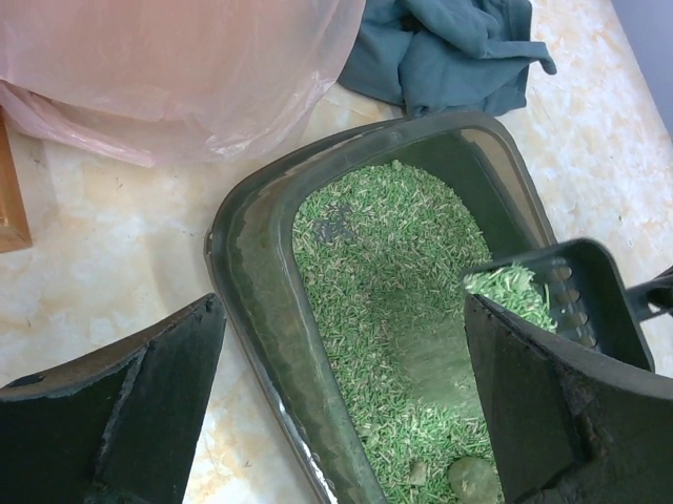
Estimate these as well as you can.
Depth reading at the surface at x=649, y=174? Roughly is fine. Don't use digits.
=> twenty-three inches
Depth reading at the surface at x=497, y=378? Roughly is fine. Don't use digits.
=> five inches
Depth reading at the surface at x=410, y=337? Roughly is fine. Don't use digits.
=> thirteen inches
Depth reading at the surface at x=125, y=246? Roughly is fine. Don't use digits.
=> eleven inches
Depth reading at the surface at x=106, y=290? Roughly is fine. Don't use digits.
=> eleven inches
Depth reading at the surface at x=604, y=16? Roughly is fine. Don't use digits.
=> twenty-five inches
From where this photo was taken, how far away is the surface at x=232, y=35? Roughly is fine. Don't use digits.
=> seven inches
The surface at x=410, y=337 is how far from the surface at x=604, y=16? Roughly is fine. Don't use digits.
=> twenty-five inches
